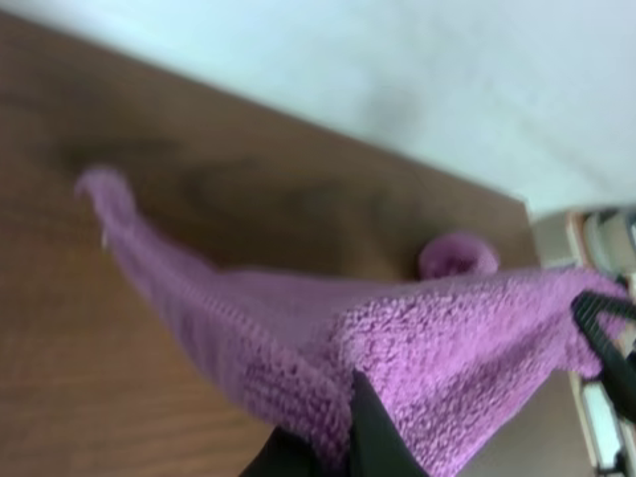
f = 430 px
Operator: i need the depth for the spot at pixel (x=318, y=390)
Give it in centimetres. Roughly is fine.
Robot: 8 centimetres
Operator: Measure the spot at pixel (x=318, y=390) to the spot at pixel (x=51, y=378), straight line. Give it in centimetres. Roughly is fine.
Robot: 25 centimetres
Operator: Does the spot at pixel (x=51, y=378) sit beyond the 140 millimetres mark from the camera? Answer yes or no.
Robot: yes
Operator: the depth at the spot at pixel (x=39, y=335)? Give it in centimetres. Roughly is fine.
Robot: 26 centimetres
